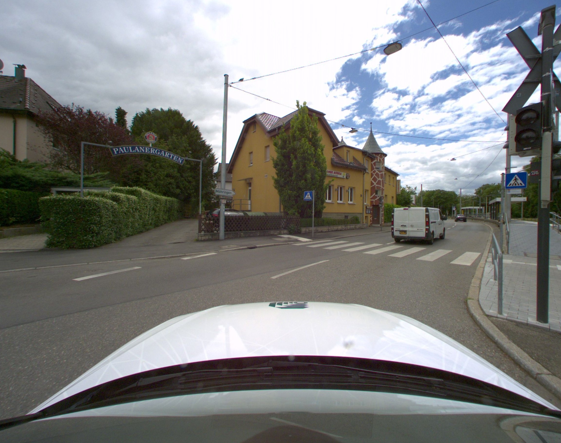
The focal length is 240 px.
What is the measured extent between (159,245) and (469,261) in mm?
11878

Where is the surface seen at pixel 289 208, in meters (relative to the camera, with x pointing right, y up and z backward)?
(0.68, 0.98, -17.08)

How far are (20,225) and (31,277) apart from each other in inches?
342

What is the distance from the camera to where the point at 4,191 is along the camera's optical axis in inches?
417

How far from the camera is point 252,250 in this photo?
10417 mm

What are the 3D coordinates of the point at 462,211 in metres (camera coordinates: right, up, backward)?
(54.36, 2.93, -69.38)

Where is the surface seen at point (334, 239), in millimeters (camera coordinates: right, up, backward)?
(3364, -1109, -14635)

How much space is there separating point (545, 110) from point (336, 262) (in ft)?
19.1

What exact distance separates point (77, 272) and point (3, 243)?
6.68 m

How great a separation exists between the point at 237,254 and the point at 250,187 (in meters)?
14.8

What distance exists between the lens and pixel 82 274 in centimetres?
607

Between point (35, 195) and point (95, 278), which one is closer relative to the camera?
point (95, 278)

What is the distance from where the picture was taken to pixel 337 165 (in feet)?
69.0

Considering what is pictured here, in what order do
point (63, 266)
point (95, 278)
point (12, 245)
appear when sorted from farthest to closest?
point (12, 245), point (63, 266), point (95, 278)

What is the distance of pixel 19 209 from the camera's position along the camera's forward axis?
37.1 ft

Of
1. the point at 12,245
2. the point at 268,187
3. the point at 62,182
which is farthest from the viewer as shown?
the point at 268,187

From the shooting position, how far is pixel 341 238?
51.6 ft

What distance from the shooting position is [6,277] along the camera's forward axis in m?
5.86

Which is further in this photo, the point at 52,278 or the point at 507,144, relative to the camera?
the point at 52,278

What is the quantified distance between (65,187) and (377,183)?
2604cm

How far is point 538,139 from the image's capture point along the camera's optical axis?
9.77ft

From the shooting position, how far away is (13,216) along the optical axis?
36.4 ft

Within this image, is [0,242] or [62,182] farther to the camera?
[62,182]
